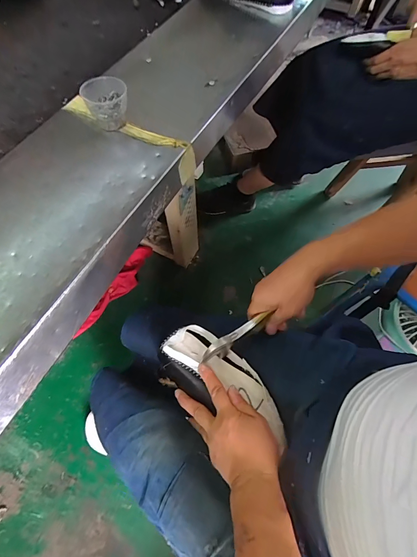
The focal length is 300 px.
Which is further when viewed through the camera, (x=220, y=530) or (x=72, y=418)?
(x=72, y=418)

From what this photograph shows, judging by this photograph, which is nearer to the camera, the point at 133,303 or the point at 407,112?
the point at 407,112

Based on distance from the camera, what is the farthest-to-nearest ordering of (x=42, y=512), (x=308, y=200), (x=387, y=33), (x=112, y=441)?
(x=308, y=200)
(x=42, y=512)
(x=387, y=33)
(x=112, y=441)

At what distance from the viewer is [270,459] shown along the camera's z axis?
34.9cm

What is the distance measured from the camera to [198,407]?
1.361 ft

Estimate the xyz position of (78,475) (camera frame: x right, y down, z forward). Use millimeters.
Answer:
(-371, 564, 852)

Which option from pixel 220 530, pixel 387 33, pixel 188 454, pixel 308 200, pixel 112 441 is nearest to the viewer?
pixel 220 530

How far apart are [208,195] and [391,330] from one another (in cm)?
79.6

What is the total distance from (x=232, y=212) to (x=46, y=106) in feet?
2.56

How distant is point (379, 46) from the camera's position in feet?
2.35

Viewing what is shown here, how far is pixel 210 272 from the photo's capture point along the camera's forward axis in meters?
1.13

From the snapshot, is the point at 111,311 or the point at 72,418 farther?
the point at 111,311

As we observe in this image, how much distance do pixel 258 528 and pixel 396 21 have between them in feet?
8.27

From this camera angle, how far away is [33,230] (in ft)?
1.25

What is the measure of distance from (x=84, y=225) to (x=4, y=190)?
140 mm

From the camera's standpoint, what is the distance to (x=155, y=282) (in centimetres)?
109.6

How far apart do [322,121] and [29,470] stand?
4.295ft

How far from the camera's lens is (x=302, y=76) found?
31.43 inches

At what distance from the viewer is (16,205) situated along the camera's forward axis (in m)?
0.40

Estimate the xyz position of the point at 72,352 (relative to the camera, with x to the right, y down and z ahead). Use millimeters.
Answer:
(-464, 252, 1019)

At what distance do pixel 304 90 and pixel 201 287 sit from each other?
688 millimetres

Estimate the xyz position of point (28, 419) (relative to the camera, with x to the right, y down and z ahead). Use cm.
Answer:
(-55.5, 43.5, 91.7)

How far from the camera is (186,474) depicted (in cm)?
38.3
